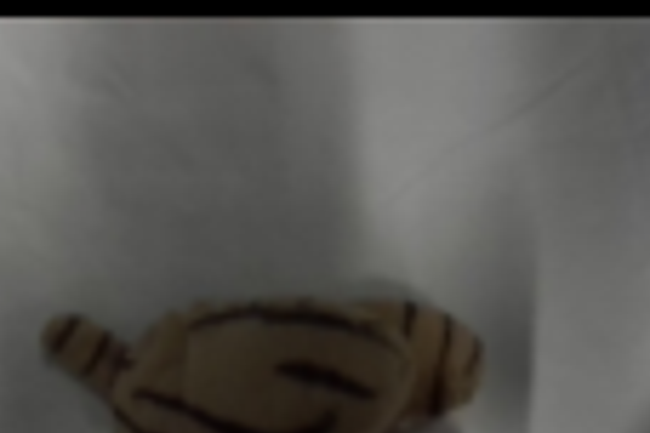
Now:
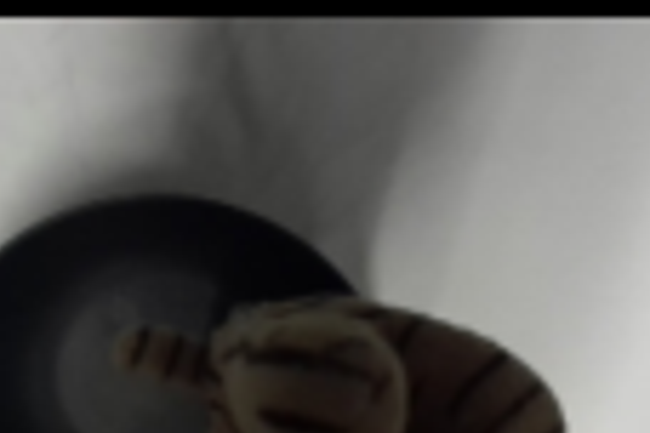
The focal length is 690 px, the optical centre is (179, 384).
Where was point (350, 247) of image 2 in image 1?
out of view
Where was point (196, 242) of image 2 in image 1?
out of view
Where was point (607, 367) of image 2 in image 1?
out of view
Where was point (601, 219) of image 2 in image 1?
out of view
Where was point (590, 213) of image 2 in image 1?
out of view
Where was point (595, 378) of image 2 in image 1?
out of view
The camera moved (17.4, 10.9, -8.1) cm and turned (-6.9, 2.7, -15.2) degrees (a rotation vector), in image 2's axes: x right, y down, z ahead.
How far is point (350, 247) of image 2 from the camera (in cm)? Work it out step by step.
In image 1: out of view, so can't triangulate
Depth by eye ~ 29.5 cm
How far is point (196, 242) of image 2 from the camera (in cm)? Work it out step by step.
In image 1: out of view, so can't triangulate
Depth by eye ~ 27.8 cm
